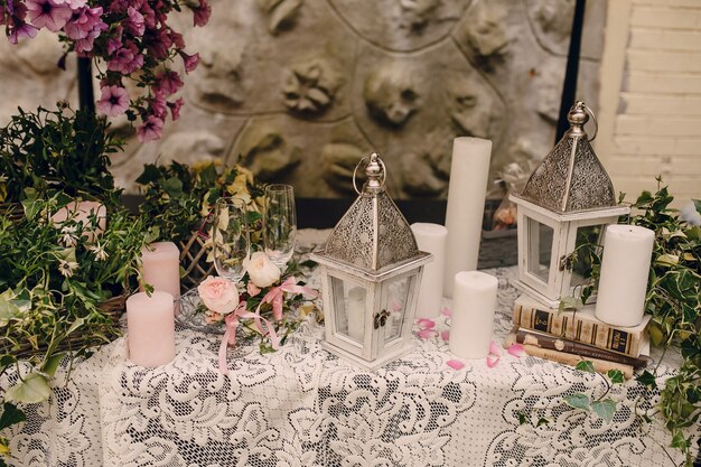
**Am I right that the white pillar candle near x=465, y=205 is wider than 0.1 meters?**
No

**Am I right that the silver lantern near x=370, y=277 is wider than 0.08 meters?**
Yes

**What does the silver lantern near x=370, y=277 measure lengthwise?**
~0.32 meters

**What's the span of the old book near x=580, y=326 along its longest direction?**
~0.21 meters

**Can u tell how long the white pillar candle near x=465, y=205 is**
~0.27 meters

